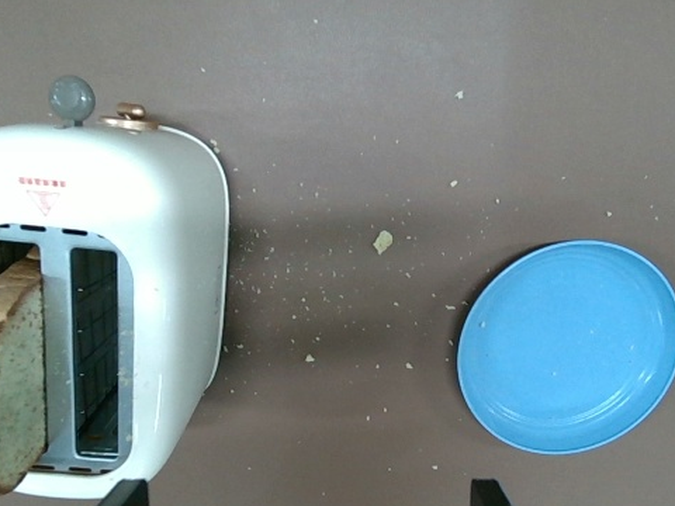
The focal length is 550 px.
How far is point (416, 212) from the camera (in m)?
0.454
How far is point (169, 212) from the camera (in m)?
0.297
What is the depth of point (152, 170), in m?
0.292
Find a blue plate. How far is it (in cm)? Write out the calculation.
Location: (571, 347)
Opposite edges: (488, 428), (652, 264)
Size in pixels = √((652 − 488)² + (428 − 264)²) = 232 px
Actual size ≈ 19.9 cm
Depth = focal length × actual size ÷ size in pixels = 550 × 19.9 ÷ 232 = 47.2 cm
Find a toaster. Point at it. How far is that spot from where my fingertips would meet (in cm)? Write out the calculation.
Where the fingertips would meet: at (312, 490), depth ≈ 16.4 cm
Toaster: at (118, 200), depth ≈ 28.3 cm
Ahead = object depth − fingertip depth = 28.3 − 16.4 = 11.9 cm
Right of the fingertips ≈ -10.8 cm
Down from the fingertips ≈ -10.6 cm
Straight-line distance = √(ahead² + right² + down²) = √(11.9² + (-10.8)² + (-10.6)²) = 19.3 cm
